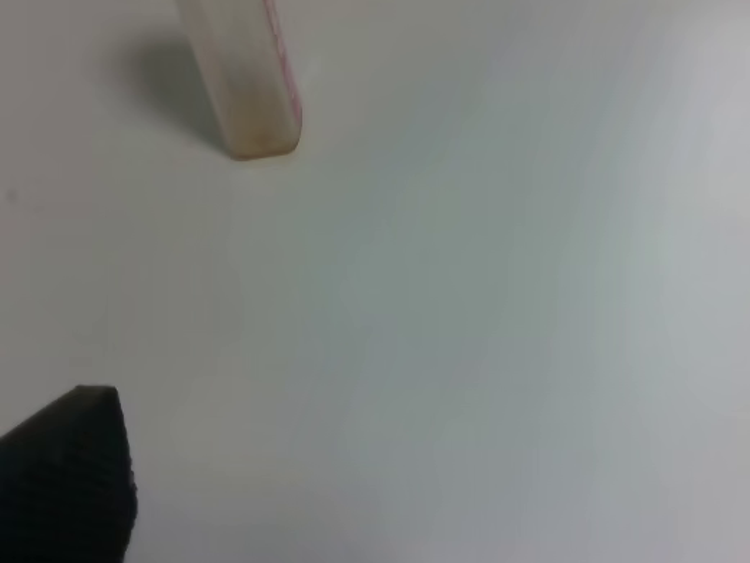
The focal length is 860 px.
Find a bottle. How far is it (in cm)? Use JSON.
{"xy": [232, 29], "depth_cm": 39.4}
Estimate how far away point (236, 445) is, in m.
0.363
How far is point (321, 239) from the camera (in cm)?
43.0
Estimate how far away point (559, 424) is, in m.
0.365
